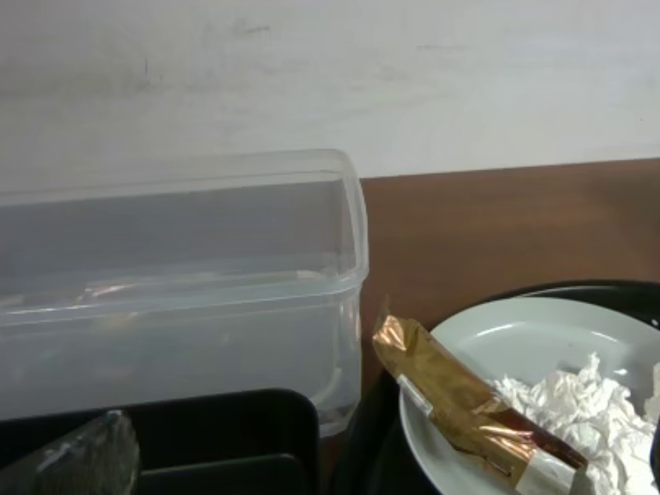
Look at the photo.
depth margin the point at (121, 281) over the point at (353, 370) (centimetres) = 15.5
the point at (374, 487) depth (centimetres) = 27.0
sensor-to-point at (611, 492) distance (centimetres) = 22.7
